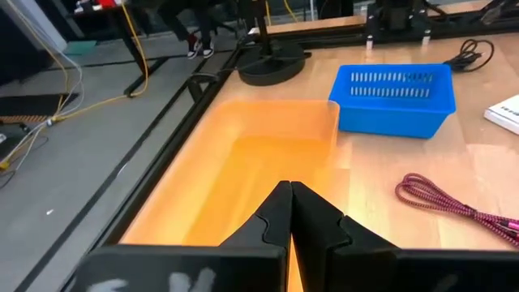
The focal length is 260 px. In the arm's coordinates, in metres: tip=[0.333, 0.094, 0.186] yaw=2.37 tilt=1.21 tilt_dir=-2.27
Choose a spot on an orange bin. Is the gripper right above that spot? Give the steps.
Orange bin: pixel (242, 162)
Spot straight below the gripper: below the picture
Error right in the picture ≈ -0.078 m
Error up in the picture ≈ 0.221 m
Picture right, in the arm's axes = (cos(yaw), sin(yaw)) = (cos(2.37), sin(2.37)) = (-0.717, 0.697)
Picture up, in the arm's axes = (-sin(yaw), cos(yaw)) = (-0.697, -0.717)
Move = error right × picture right + error up × picture up = -0.078 × (-0.717, 0.697) + 0.221 × (-0.697, -0.717) = (-0.098, -0.213) m
Target = tip + move = (0.333, 0.094) + (-0.098, -0.213) = (0.235, -0.119) m
Length of the move = √((-0.098)² + (-0.213)²) = 0.234 m
Lined up (within 0.02 m)? 0.234 ≥ 0.02, so no
